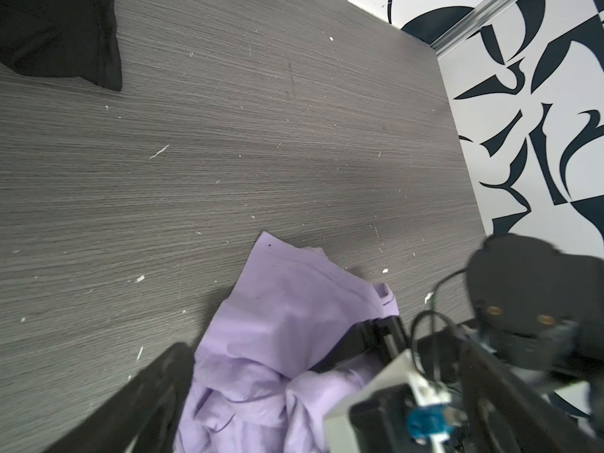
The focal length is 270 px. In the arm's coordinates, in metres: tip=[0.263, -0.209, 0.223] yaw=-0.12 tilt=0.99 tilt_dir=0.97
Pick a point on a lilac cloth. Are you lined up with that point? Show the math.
Lilac cloth: at (259, 403)
Where the gripper would land, going straight down: (187, 334)
Error right in the image ≈ 0.055 m
Error up in the image ≈ -0.050 m
Image right, in the arm's axes = (cos(yaw), sin(yaw)) = (cos(-0.12), sin(-0.12)) = (0.993, -0.120)
Image up, in the arm's axes = (-sin(yaw), cos(yaw)) = (0.120, 0.993)
Move = error right · image right + error up · image up = 0.055 · (0.993, -0.120) + (-0.050) · (0.120, 0.993) = (0.049, -0.056) m
Goal = tip + move = (0.263, -0.209) + (0.049, -0.056) = (0.312, -0.265) m
Distance to move = √(0.049² + (-0.056)²) = 0.074 m
Lined up (within 0.02 m)? 0.074 ≥ 0.02, so no
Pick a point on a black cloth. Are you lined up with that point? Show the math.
Black cloth: at (38, 16)
Where the gripper would land, going straight down: (187, 334)
Error right in the image ≈ -0.160 m
Error up in the image ≈ 0.236 m
Image right, in the arm's axes = (cos(yaw), sin(yaw)) = (cos(-0.12), sin(-0.12)) = (0.993, -0.120)
Image up, in the arm's axes = (-sin(yaw), cos(yaw)) = (0.120, 0.993)
Move = error right · image right + error up · image up = -0.160 · (0.993, -0.120) + 0.236 · (0.120, 0.993) = (-0.131, 0.254) m
Goal = tip + move = (0.263, -0.209) + (-0.131, 0.254) = (0.132, 0.045) m
Distance to move = √((-0.131)² + 0.254²) = 0.286 m
Lined up (within 0.02 m)? 0.286 ≥ 0.02, so no
